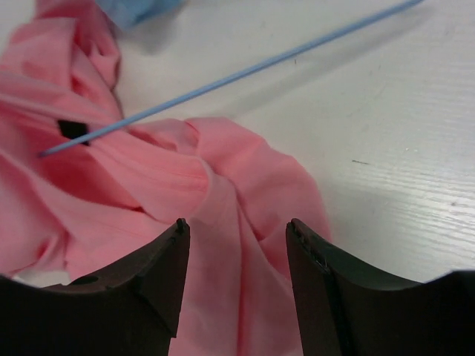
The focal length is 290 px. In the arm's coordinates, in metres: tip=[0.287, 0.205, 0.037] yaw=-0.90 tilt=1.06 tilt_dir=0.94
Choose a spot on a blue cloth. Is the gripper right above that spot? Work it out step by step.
Blue cloth: at (126, 12)
Going straight down, the gripper lands at: (264, 225)
Gap right in the image ≈ -0.079 m
Gap up in the image ≈ 0.145 m
Image right, in the arm's axes = (cos(yaw), sin(yaw)) = (cos(-0.90), sin(-0.90)) = (0.622, -0.783)
Image up, in the arm's axes = (-sin(yaw), cos(yaw)) = (0.783, 0.622)
Move = gap right × image right + gap up × image up = -0.079 × (0.622, -0.783) + 0.145 × (0.783, 0.622) = (0.064, 0.152) m
Goal = tip + move = (0.287, 0.205) + (0.064, 0.152) = (0.351, 0.357) m
Distance to move = √(0.064² + 0.152²) = 0.165 m
Lined up (within 0.02 m)? 0.165 ≥ 0.02, so no
